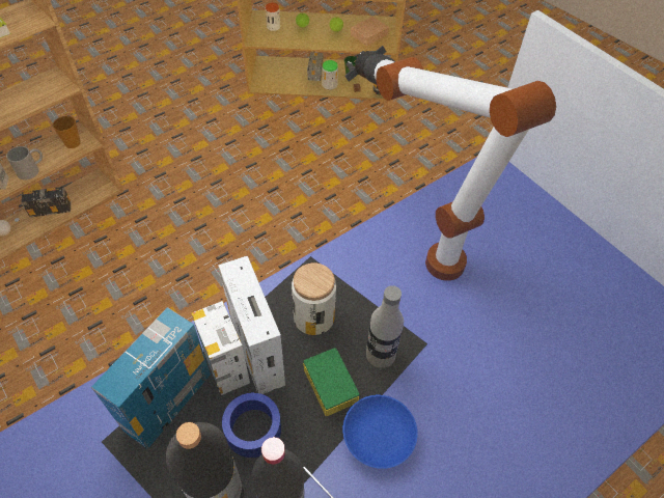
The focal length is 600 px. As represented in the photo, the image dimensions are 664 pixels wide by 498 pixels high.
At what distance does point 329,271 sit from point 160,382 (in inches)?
14.31

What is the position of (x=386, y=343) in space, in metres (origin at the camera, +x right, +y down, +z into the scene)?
(0.100, 0.175, 1.111)

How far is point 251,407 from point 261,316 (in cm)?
21.2

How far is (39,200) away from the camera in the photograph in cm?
245.6

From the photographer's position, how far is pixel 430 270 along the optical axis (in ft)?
4.335

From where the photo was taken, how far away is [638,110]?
1.171 meters

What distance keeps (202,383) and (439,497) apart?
1.586 feet

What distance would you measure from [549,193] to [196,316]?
0.912 metres

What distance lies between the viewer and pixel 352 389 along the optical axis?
44.27 inches

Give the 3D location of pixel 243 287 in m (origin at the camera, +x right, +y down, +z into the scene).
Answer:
(-0.155, 0.068, 1.053)

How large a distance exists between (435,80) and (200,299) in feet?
4.980

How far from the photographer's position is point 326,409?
110.4 centimetres

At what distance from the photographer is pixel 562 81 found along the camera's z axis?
128.5cm

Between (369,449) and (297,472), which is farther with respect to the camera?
(369,449)

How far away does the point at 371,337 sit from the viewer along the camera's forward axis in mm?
1123

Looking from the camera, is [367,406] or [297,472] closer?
[297,472]

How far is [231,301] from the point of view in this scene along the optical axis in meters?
1.043

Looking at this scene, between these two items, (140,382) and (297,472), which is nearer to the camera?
(297,472)

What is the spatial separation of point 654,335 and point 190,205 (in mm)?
1889

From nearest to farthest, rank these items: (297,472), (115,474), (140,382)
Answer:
(297,472) → (140,382) → (115,474)

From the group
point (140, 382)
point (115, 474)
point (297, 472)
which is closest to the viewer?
point (297, 472)

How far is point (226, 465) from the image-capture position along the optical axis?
0.861 meters

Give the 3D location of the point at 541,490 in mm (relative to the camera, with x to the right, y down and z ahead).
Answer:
(369, 426, 1064)
